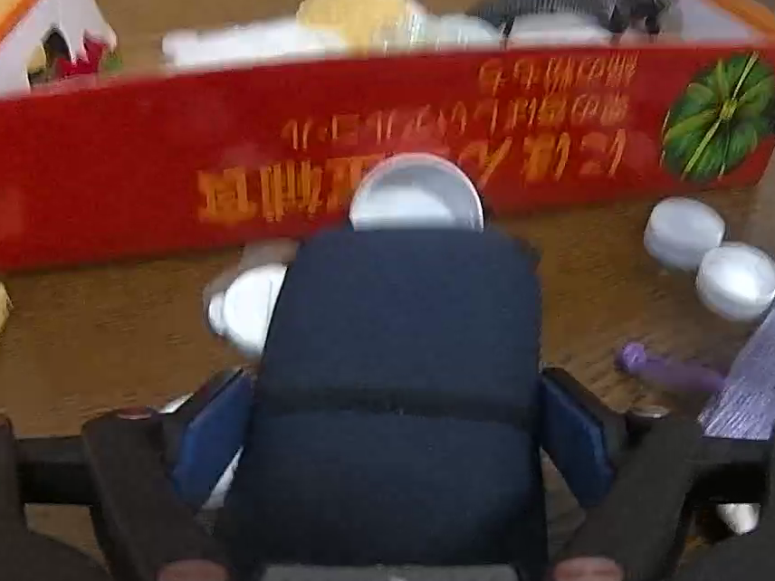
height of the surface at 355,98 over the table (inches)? 2.3 inches
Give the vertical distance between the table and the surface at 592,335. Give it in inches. 0.0 inches
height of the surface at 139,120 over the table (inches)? 2.3 inches
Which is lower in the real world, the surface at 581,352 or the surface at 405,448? the surface at 581,352
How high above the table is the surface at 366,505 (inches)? 1.6 inches
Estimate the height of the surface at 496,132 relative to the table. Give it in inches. 1.6 inches
